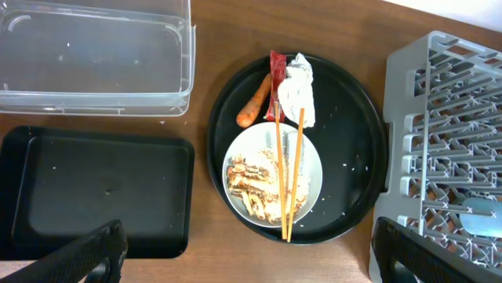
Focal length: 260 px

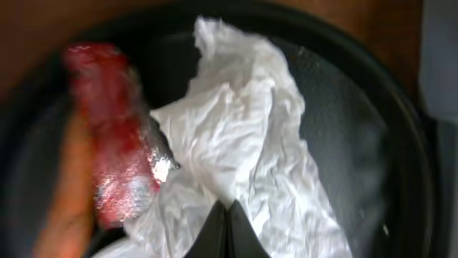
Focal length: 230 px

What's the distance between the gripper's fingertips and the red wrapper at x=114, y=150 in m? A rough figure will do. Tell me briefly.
The red wrapper at x=114, y=150 is 0.09m away.
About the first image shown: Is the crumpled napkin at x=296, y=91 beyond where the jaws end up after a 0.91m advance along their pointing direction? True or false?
False.
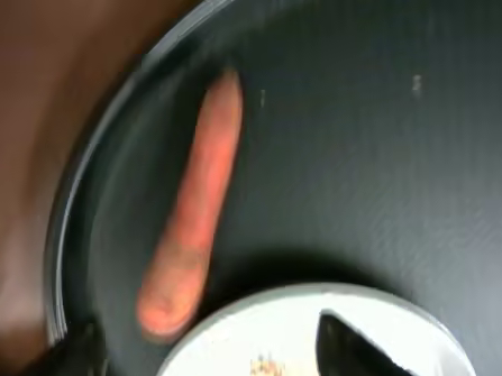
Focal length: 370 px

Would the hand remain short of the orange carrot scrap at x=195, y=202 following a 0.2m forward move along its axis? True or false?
False.
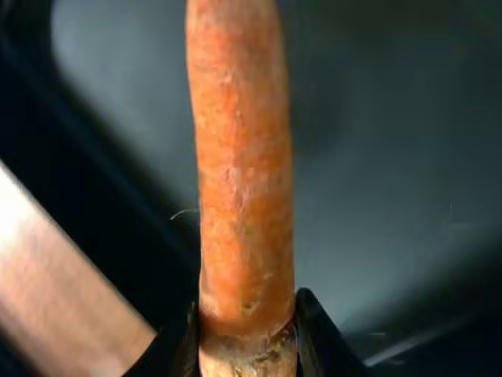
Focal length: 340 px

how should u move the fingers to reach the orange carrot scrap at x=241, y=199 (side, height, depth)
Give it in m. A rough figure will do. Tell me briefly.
0.00m left, 0.04m up and 0.00m back to get there.
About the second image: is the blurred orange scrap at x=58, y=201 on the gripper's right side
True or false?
False.
